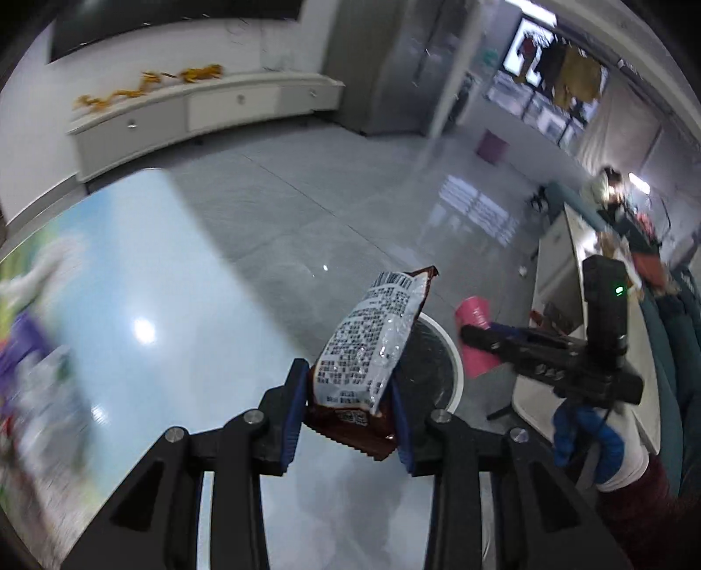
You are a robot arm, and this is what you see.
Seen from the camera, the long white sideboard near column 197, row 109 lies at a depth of 985 mm.
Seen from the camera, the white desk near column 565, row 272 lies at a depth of 774 mm.
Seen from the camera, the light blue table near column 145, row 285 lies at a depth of 189 mm.
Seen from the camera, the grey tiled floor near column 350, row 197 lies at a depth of 1195 mm.
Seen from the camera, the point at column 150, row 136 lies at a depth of 881 mm.
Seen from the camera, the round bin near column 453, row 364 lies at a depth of 479 mm.
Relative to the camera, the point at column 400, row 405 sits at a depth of 84 mm.
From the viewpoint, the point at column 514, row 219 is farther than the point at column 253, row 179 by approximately 542 mm.
